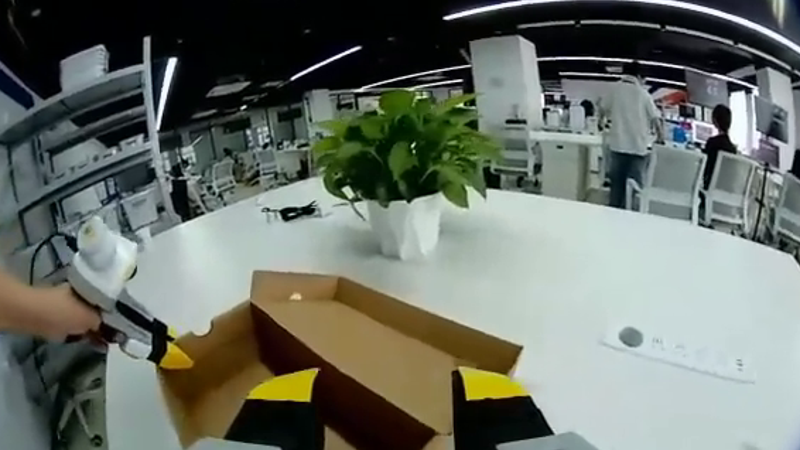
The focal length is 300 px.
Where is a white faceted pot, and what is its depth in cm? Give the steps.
Location: (406, 228)
Opposite edges: (374, 232), (438, 225)
Size in pixels = √((438 - 374)² + (232 - 225)²) = 64 px
Actual size ≈ 13.3 cm
Depth = focal length · actual size / size in pixels = 300 · 13.3 / 64 = 62.3 cm
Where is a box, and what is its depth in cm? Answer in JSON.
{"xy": [383, 355], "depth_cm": 28.9}
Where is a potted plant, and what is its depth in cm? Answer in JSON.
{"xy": [406, 154], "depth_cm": 44.8}
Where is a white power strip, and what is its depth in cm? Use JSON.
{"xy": [629, 338], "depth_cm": 28.7}
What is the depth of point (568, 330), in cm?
33.9
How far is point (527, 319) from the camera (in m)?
0.380
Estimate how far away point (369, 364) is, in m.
0.260
